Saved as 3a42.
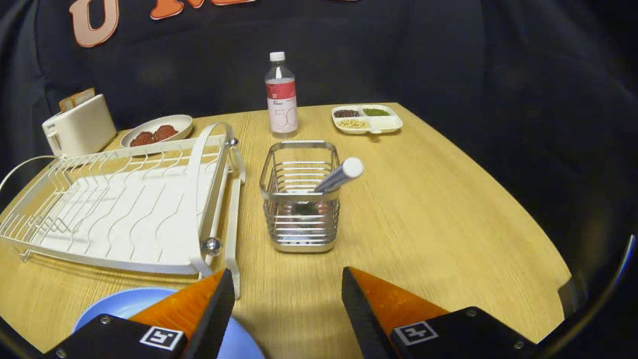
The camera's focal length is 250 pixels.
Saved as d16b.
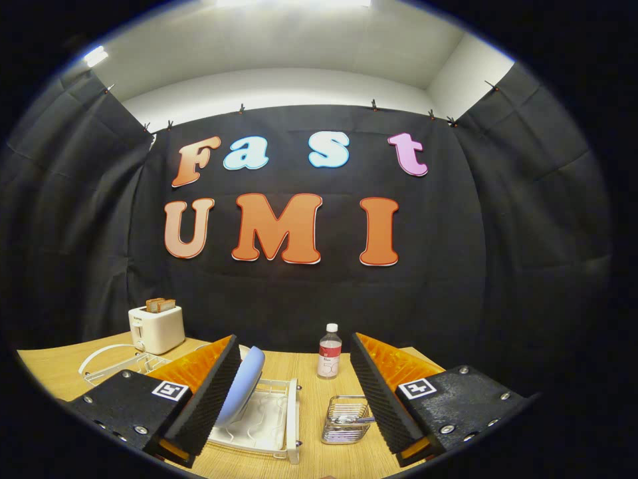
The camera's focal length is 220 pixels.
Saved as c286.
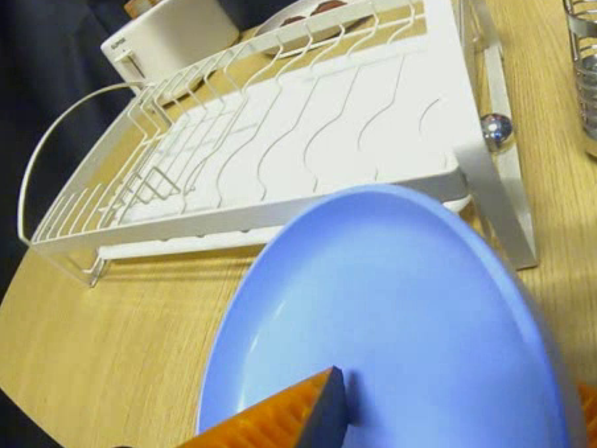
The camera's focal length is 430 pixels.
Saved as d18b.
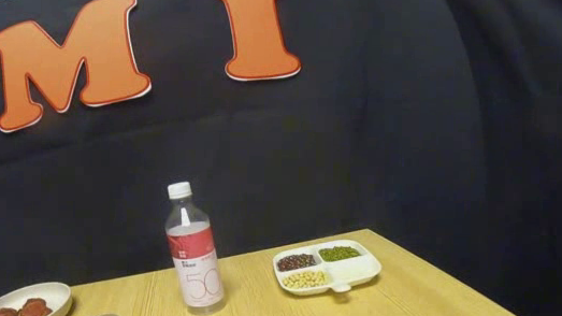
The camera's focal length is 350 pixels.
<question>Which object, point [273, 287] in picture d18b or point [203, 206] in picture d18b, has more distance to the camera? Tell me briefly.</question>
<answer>Point [203, 206] in picture d18b, I'd say.</answer>
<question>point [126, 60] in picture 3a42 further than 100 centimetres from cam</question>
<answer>No</answer>
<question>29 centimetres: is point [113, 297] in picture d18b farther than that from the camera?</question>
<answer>Yes</answer>
